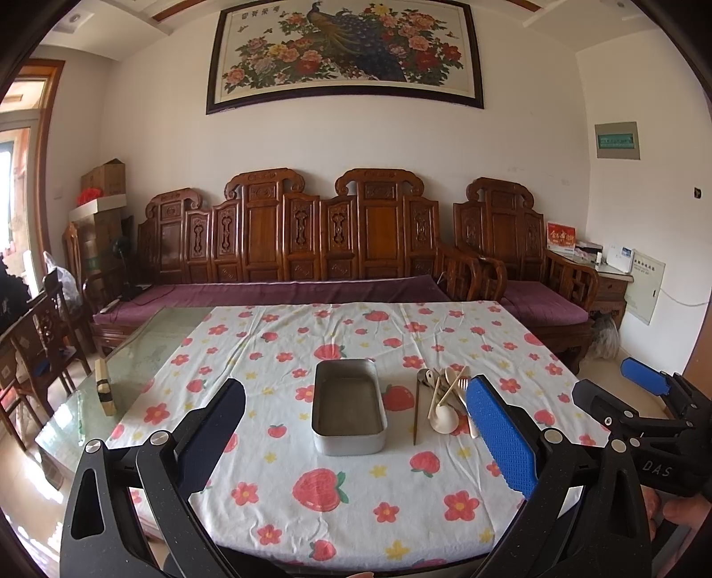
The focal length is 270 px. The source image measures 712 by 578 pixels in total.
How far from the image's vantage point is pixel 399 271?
1574 mm

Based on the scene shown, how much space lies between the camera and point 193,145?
1.37 metres

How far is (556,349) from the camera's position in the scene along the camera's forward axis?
1.09m

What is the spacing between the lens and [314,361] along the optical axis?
25.61 inches

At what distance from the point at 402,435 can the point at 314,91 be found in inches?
68.93

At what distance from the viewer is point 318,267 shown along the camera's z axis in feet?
5.13

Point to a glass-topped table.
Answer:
[147, 351]

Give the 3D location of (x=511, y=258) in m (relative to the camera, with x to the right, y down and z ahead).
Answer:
(1.003, -0.288, 1.550)

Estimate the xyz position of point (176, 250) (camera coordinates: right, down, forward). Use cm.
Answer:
(-120.8, -35.3, 154.3)

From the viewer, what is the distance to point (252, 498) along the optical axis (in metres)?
0.31

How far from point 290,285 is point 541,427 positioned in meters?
1.33

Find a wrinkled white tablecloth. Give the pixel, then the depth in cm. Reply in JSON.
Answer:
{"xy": [356, 498], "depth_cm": 32.3}

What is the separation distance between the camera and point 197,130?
4.374ft

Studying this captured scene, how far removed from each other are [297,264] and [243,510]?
139.4 cm

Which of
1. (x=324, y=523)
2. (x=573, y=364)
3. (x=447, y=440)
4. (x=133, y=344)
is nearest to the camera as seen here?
(x=324, y=523)

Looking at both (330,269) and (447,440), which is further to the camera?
(330,269)

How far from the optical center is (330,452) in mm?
392

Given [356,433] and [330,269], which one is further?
[330,269]

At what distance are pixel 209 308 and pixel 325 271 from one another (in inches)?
30.25
